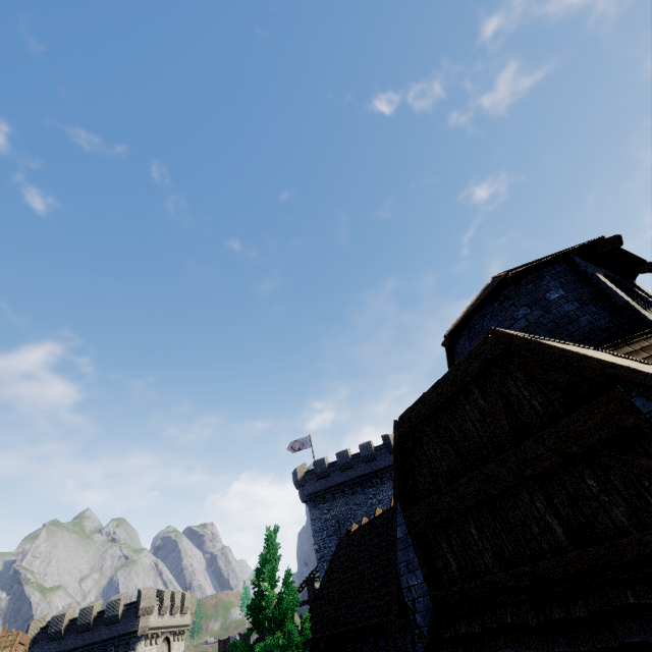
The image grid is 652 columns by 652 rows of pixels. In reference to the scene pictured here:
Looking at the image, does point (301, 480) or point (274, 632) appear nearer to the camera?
point (274, 632)

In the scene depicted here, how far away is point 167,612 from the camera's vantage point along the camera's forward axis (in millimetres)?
33656

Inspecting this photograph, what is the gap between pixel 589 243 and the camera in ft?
27.2

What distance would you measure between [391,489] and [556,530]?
2945cm

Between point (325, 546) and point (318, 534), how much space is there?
1.20m

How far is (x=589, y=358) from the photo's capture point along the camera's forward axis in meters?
4.00

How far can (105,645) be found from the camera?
29.3 m

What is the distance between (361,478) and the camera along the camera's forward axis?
104 ft

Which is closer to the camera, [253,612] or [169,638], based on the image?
[253,612]

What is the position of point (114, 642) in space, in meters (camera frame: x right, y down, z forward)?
(-19.02, 28.46, 29.33)

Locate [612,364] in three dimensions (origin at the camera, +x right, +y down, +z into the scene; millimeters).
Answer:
(3326, 443, 3781)

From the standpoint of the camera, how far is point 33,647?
29.5m

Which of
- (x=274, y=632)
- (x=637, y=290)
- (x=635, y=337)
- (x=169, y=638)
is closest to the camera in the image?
(x=635, y=337)

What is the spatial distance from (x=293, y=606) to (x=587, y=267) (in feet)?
48.3

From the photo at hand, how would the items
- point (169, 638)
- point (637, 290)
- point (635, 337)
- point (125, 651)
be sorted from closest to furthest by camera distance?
point (635, 337)
point (637, 290)
point (125, 651)
point (169, 638)

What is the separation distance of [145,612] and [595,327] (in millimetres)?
42073

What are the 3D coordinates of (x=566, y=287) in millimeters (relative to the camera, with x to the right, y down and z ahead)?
(5964, -946, 8070)

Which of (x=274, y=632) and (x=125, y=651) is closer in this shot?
(x=274, y=632)

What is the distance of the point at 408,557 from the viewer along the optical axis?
20.2 ft

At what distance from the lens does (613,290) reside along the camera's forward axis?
747 cm

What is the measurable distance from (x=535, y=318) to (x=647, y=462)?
17.2 feet

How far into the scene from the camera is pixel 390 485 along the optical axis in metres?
30.7

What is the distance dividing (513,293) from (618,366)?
5.44 metres
